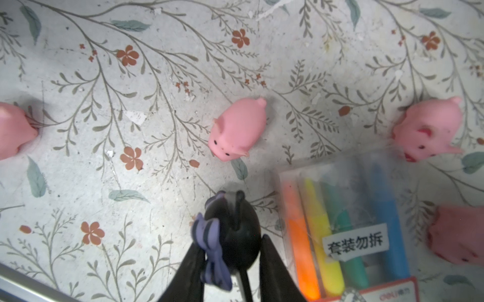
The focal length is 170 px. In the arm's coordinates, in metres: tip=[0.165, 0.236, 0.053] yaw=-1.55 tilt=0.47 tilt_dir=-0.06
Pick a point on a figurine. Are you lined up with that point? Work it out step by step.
Figurine: at (237, 222)
Going straight down, the gripper lands at: (231, 243)
Gap right in the image ~ 0.002 m
Gap up in the image ~ 0.016 m
Image right, in the arm's axes = (cos(yaw), sin(yaw)) = (cos(-1.55), sin(-1.55)) = (0.021, -1.000)
Image up, in the arm's axes = (-sin(yaw), cos(yaw)) = (1.000, 0.021)
Move = gap right * image right + gap up * image up = 0.002 * (0.021, -1.000) + 0.016 * (1.000, 0.021) = (0.016, -0.002) m
New position = tip + move = (0.165, 0.236) + (0.016, -0.002) = (0.181, 0.234) m
Length of the move = sqrt(0.016**2 + (-0.002)**2) = 0.016 m
Lined up (within 0.02 m)? 0.016 < 0.02, so yes
